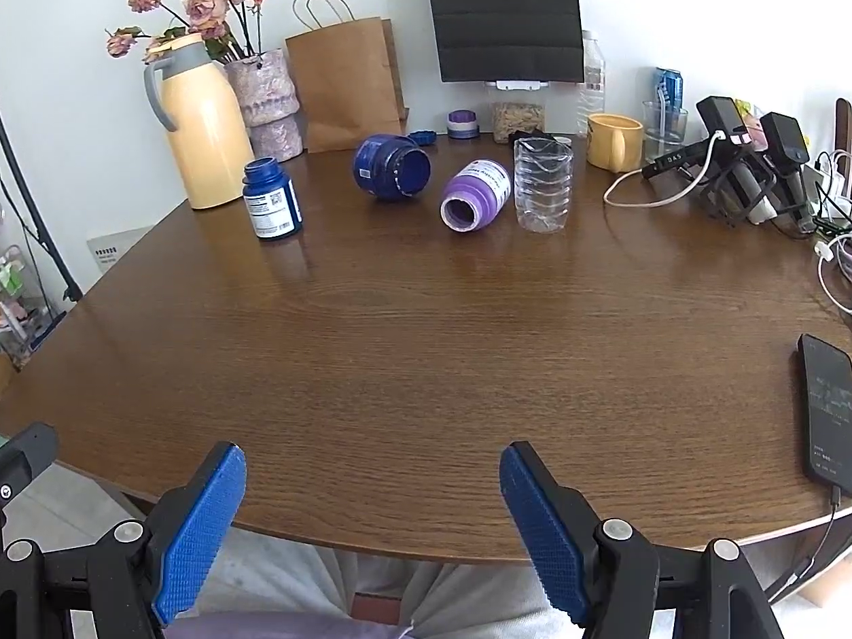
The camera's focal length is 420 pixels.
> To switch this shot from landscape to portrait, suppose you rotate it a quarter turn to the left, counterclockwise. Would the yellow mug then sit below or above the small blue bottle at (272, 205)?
above
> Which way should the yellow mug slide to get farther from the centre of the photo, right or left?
right
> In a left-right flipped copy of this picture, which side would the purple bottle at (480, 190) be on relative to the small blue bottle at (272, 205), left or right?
left
